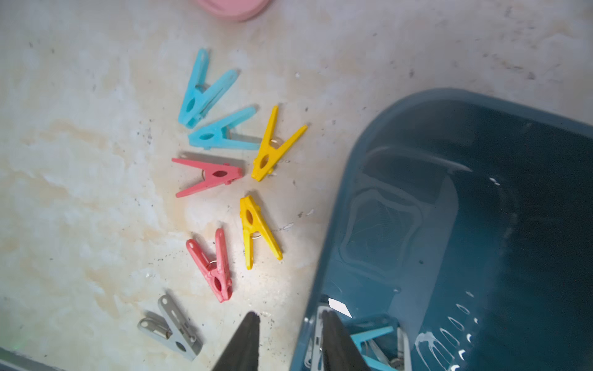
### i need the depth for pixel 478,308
17.5 cm.

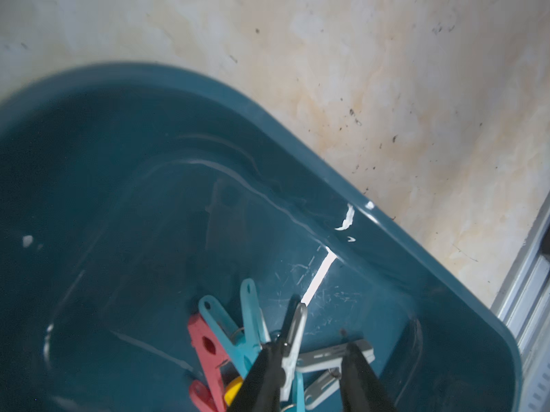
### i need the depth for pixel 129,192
12.1 cm.

